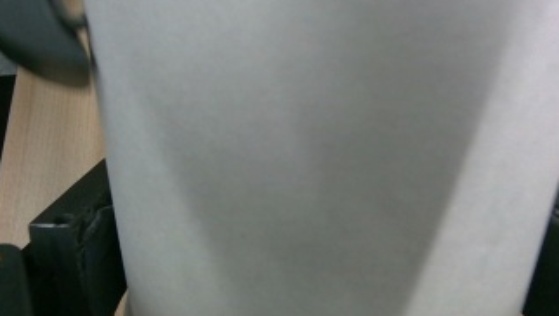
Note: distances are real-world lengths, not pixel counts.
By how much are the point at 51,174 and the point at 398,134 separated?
6.22 inches

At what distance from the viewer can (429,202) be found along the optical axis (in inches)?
1.99

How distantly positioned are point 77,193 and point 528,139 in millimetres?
74

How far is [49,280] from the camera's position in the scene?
6.4 cm

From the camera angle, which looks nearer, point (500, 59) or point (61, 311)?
point (500, 59)

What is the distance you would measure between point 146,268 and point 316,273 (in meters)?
0.028

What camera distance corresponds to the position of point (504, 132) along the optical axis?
47 mm

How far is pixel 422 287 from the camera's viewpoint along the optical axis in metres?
0.055

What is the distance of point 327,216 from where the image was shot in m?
0.051

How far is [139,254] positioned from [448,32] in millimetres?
55

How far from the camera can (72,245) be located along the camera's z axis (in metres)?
0.063

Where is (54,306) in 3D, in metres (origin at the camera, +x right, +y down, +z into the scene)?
(-0.039, 0.026, 0.066)

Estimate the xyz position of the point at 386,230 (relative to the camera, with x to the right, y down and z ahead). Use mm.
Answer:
(14, 10, 52)

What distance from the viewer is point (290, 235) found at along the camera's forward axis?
0.052m

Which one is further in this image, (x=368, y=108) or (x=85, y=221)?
(x=85, y=221)

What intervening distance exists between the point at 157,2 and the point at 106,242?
1.88 inches

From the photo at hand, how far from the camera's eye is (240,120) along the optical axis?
0.048 metres

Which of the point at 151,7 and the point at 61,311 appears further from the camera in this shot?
the point at 61,311

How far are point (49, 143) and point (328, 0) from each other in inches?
6.48

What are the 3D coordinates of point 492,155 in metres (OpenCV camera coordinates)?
(0.027, 0.000, 0.049)

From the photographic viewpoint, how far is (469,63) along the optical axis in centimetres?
4.3
